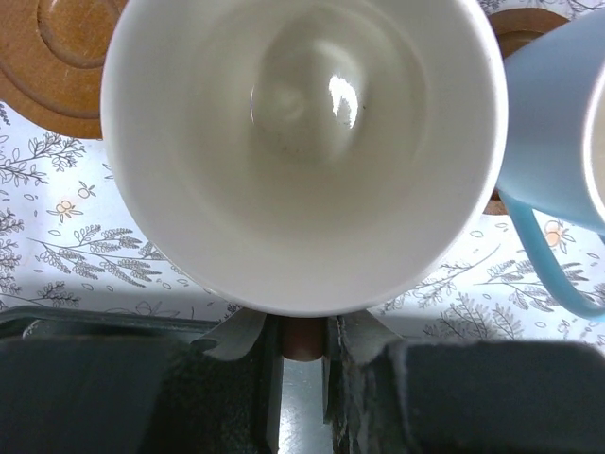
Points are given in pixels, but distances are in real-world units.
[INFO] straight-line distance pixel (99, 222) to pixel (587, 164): 23.0 cm
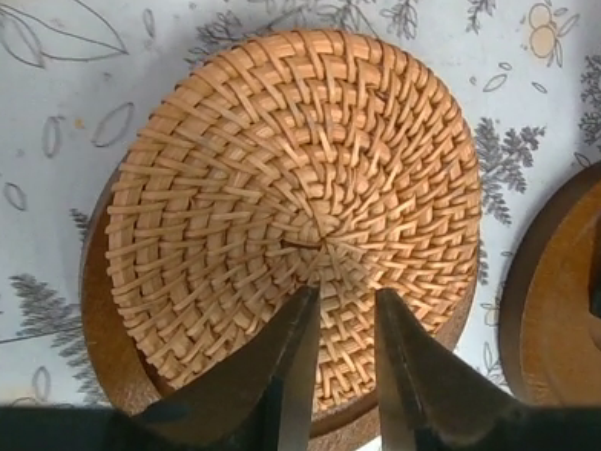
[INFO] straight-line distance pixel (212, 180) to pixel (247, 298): 3.0 cm
